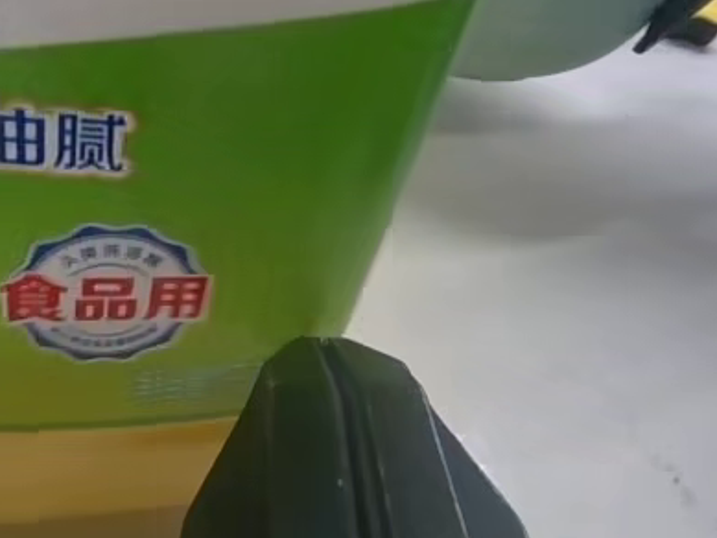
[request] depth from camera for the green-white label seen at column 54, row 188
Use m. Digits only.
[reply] 0.072
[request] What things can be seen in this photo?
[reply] A container with a large green label, a dark gripper tip, a pale green rounded object and a small black and yellow item are on or above a white surface.
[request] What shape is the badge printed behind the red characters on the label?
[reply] The badge is round with a scalloped edge.
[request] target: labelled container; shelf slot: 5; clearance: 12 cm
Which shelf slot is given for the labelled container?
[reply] The labelled container should go in shelf slot 5.
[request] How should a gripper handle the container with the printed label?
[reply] Grip it firmly but gently around its sides and keep it upright in case there is liquid inside.
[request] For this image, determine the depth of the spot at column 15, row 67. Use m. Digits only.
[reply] 0.064
